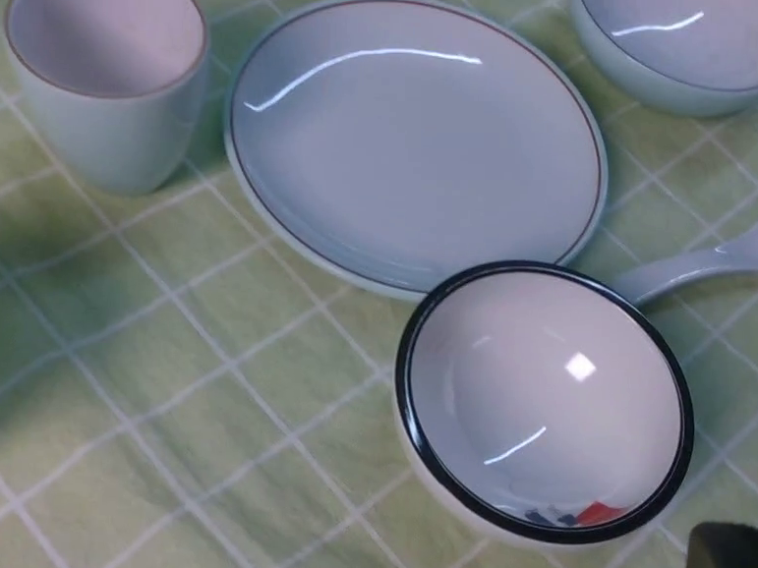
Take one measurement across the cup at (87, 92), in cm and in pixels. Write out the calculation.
Actual size ≈ 6.4 cm
Endpoints: (24, 92), (204, 92)
Apparent size = 204 − 24 = 180 px
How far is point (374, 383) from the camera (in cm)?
36.9
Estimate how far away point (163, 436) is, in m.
0.338
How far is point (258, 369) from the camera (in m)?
0.361
